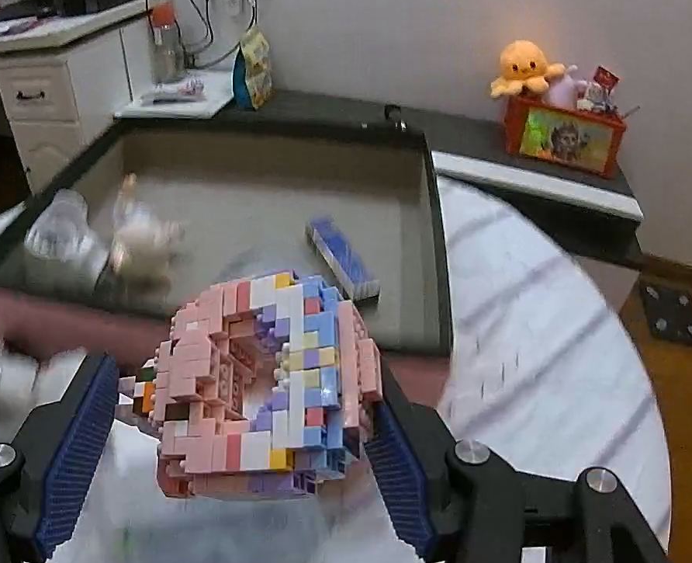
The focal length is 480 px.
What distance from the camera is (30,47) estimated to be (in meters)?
0.924

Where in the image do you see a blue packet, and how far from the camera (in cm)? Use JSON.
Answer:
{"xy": [345, 258], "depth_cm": 31.6}

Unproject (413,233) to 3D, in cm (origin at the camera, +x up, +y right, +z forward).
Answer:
(3.6, 5.3, 36.8)

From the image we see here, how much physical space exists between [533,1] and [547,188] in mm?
543

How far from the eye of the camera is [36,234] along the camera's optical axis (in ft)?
0.863

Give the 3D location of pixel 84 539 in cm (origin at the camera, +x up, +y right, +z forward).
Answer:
(-12.5, -11.2, 17.5)

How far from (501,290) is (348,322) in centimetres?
24.8

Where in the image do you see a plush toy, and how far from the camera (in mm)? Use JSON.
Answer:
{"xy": [143, 238], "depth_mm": 286}

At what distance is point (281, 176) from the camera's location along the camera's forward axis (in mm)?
417

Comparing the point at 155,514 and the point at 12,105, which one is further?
the point at 12,105

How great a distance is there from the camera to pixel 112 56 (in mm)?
1126

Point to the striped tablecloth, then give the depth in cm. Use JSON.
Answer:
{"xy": [535, 331], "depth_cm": 30.1}

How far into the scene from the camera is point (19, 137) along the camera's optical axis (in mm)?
1131

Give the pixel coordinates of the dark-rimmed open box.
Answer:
(430,254)

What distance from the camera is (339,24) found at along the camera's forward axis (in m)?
1.283

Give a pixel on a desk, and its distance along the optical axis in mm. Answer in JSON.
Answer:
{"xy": [23, 36], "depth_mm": 911}

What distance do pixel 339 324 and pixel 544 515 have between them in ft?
0.199

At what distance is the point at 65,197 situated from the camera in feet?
0.913

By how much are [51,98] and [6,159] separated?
1140 mm

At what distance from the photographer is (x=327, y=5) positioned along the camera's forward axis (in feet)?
4.110

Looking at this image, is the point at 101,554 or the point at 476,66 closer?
the point at 101,554

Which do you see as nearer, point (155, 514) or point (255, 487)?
point (255, 487)
